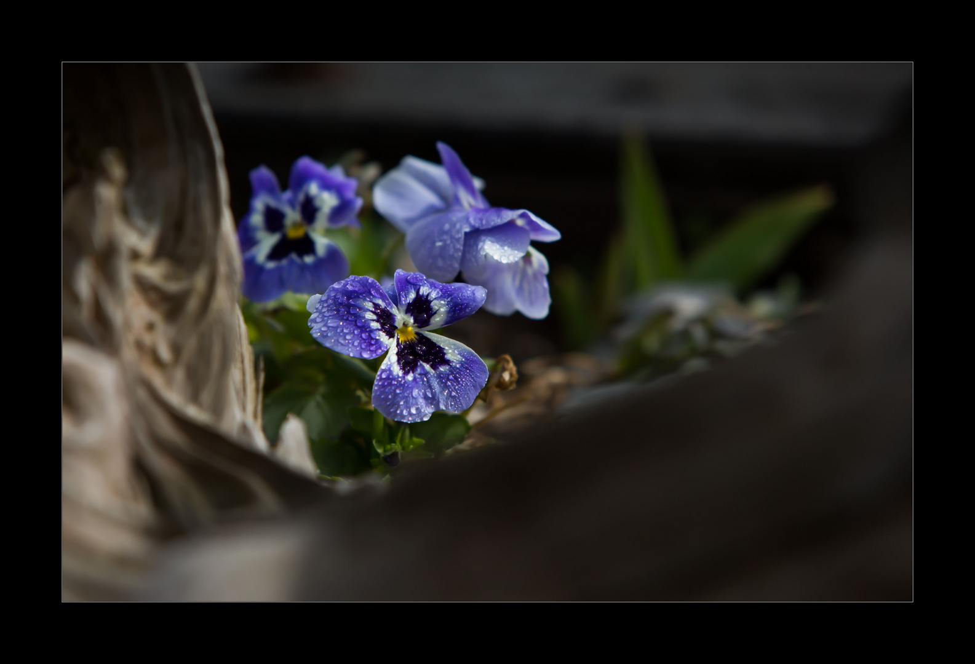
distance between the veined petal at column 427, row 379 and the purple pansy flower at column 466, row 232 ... 0.045 metres
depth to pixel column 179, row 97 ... 0.236 metres
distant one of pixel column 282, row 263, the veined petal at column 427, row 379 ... pixel column 282, row 263
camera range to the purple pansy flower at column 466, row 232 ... 0.245 metres
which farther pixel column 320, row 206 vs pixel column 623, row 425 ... pixel column 320, row 206
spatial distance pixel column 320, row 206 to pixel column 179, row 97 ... 0.063 metres
